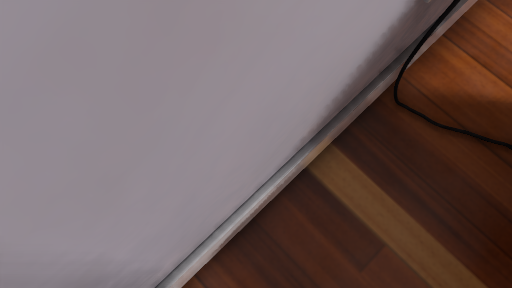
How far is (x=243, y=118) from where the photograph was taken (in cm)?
26.8

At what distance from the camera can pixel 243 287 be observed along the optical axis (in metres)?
0.57

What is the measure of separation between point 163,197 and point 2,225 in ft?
0.39

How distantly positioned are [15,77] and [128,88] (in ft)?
0.14

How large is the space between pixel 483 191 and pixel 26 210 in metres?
0.63

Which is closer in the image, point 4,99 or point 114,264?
point 4,99

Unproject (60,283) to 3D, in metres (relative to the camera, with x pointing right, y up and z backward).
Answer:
(-0.116, -0.083, -0.238)

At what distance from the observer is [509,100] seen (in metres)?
0.66

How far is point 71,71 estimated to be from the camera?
118 millimetres

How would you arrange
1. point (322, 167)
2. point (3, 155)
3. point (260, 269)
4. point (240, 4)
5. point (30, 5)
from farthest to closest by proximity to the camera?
point (322, 167)
point (260, 269)
point (240, 4)
point (3, 155)
point (30, 5)

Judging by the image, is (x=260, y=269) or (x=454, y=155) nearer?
(x=260, y=269)

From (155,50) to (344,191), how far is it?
0.51 meters

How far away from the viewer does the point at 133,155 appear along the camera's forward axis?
18.7 cm

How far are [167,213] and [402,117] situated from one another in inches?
18.57

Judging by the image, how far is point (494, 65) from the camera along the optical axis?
2.221 ft

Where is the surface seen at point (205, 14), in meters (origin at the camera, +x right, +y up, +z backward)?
(-0.019, 0.048, -0.147)

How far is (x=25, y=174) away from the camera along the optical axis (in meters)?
0.14

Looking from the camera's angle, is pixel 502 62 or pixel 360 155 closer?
pixel 360 155

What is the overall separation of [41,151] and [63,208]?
0.05 meters

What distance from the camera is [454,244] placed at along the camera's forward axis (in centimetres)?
58.4

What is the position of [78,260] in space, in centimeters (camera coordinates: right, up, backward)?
(-10.3, -6.8, -23.3)

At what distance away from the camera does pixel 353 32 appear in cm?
31.4

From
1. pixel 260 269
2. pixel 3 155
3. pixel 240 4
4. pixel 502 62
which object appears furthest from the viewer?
pixel 502 62
